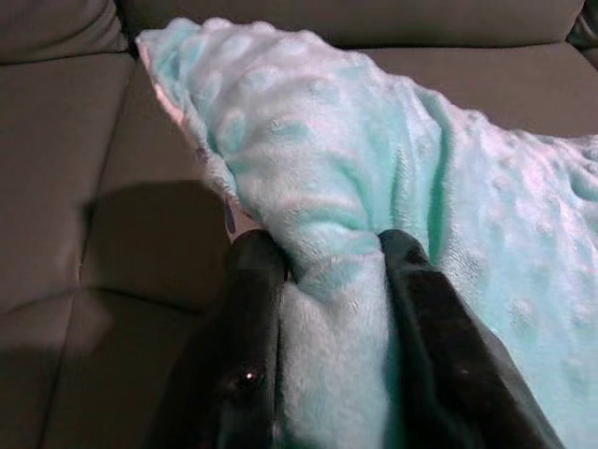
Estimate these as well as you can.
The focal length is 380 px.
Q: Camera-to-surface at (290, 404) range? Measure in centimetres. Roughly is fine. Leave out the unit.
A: 7
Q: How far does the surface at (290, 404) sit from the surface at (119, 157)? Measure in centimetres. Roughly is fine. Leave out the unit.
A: 35
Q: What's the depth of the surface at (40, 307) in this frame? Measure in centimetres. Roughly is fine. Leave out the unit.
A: 29
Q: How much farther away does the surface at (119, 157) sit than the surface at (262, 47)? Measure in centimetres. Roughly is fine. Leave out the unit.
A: 23
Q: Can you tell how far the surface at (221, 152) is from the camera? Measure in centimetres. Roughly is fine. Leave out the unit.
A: 11
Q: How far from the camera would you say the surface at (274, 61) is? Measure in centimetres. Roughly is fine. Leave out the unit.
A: 12
